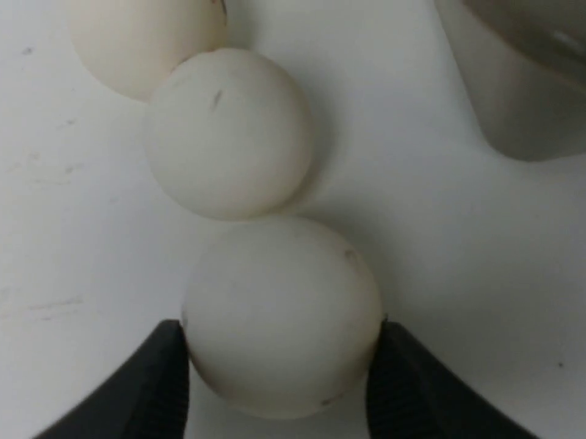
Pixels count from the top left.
1. Give the depth of pixel 59,223 relative to the camera.
A: 20.7 inches B: 5.6 inches C: 39.9 inches D: 10.8 inches
B
2. Is pixel 451,74 located more distant from the camera compared to pixel 365,355?
A: Yes B: No
A
3. distance camera pixel 240,47
A: 3.7 inches B: 2.1 inches C: 6.3 inches
C
4. Depth reading at pixel 217,364?
A: 3.9 inches B: 8.0 inches C: 16.5 inches D: 1.9 inches
A
